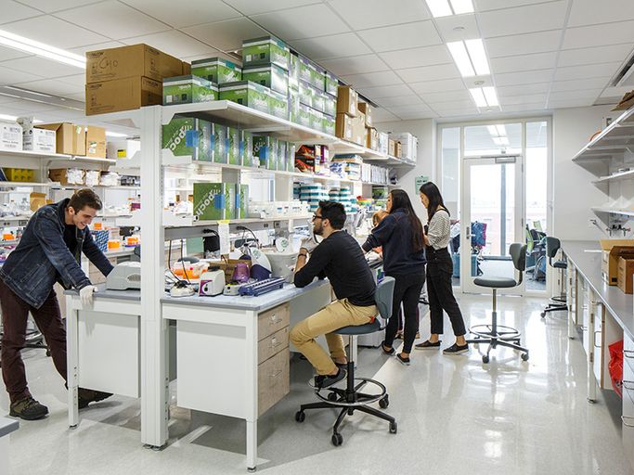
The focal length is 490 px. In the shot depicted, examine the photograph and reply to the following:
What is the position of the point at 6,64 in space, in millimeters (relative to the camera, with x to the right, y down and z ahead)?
(-3140, -1749, 4975)

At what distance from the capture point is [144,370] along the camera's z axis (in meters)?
2.98

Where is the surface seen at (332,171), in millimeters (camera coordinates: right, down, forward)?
(174, -730, 5341)

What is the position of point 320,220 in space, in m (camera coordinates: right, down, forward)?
(0.03, -0.12, 3.40)

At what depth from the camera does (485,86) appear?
5.72 m

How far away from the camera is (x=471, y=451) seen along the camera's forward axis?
9.24 ft

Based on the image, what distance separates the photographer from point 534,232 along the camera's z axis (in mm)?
7945

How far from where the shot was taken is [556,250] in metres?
6.21

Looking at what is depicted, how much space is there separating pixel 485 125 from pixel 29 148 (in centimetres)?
650

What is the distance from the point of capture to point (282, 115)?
3.58 meters

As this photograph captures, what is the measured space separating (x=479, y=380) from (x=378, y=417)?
1238 millimetres

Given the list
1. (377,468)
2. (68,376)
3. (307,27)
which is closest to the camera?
(377,468)

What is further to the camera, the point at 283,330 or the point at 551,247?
the point at 551,247

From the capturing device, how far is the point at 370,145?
5851 mm

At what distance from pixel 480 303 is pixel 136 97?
561 cm

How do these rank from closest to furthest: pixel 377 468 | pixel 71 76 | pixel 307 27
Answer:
pixel 377 468
pixel 307 27
pixel 71 76

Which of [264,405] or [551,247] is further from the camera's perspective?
[551,247]

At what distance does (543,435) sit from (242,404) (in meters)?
1.87

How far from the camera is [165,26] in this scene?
12.7 feet

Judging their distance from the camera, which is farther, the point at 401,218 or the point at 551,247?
the point at 551,247

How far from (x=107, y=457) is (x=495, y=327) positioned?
358 centimetres

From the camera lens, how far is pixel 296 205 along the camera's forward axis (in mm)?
4204

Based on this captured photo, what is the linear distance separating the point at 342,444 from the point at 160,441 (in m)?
1.08
